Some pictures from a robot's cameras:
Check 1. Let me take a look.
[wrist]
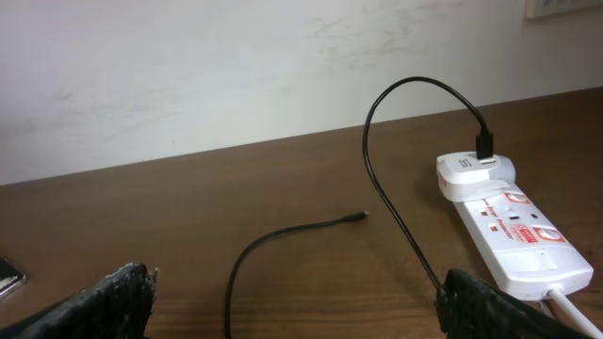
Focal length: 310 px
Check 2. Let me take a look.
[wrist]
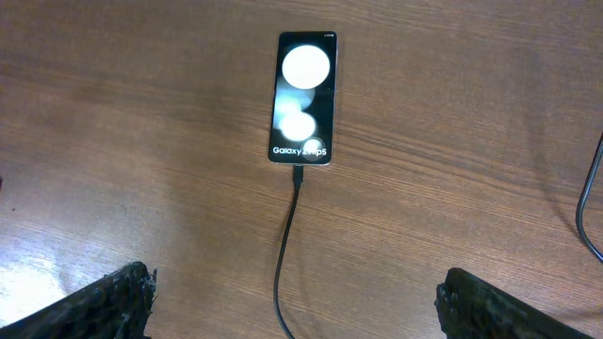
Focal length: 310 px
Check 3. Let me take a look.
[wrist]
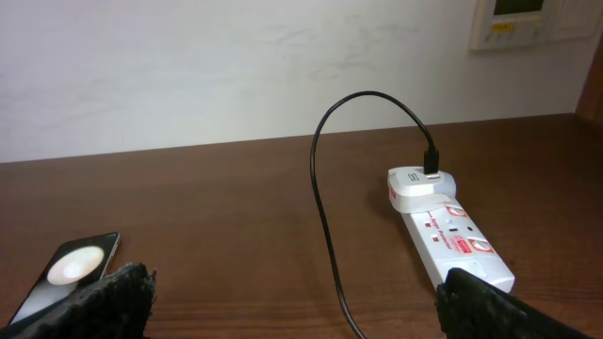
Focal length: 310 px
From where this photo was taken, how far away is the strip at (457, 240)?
29.8 cm
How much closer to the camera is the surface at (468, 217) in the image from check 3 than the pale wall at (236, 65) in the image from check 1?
23.7 cm
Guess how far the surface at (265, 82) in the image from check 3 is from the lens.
57.2 cm
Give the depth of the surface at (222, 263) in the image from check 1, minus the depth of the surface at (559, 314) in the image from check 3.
10.3 cm
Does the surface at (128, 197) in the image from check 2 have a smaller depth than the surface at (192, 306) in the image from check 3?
no
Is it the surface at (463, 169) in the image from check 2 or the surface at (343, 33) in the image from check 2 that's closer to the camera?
the surface at (463, 169) in the image from check 2
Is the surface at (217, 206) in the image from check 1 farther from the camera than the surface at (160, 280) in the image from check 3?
yes
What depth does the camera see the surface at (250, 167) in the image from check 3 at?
52.7 cm
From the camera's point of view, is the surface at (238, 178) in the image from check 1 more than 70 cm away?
no
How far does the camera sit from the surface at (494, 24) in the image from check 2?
35.9 cm
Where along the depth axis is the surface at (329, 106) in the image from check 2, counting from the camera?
34.9 cm
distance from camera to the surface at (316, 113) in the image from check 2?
34.9 cm
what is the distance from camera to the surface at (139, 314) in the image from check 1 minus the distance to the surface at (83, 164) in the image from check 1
-61.3 cm
